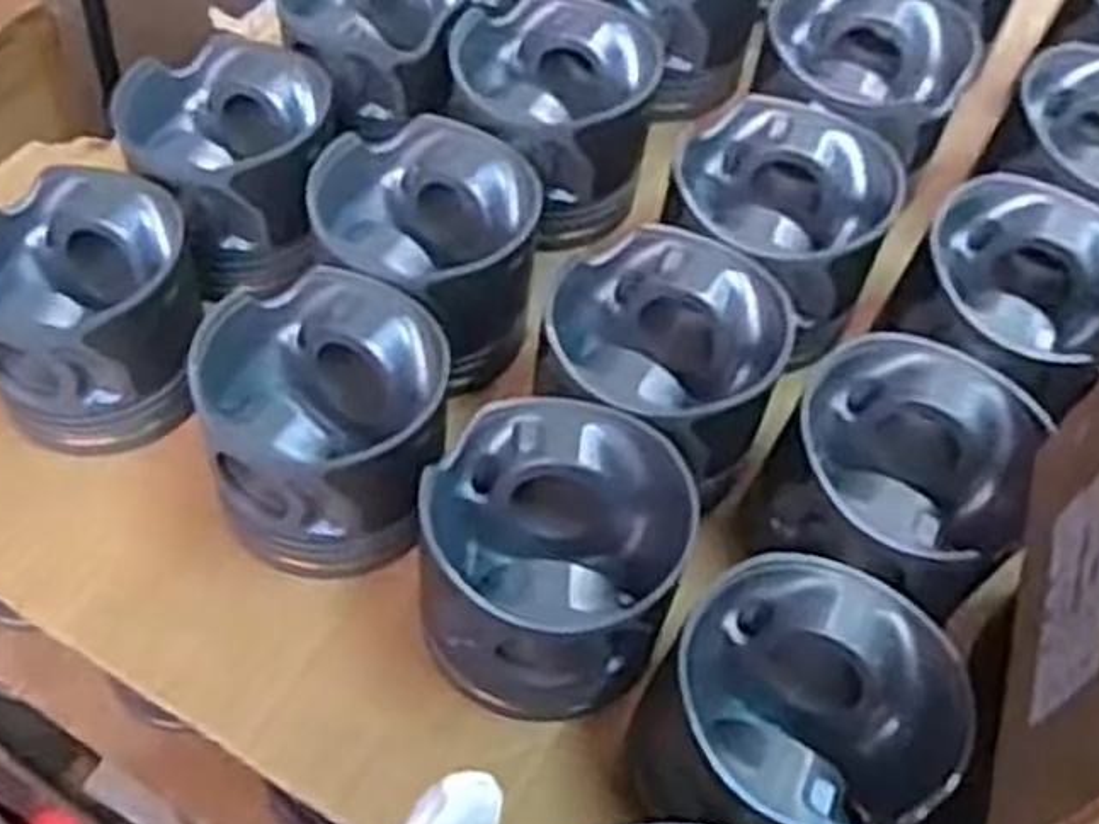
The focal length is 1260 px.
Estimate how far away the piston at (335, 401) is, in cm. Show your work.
Edges: (322, 264), (322, 577)
Actual size ≈ 11.5 cm
Size in the image = 577 − 264 = 313 px
Depth = focal length × actual size / size in the image = 1260 × 11.5 / 313 = 46.3 cm
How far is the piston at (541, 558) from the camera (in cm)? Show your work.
Edges: (558, 398), (558, 720)
Actual size ≈ 11.1 cm
Size in the image = 720 − 398 = 322 px
Depth = focal length × actual size / size in the image = 1260 × 11.1 / 322 = 43.4 cm
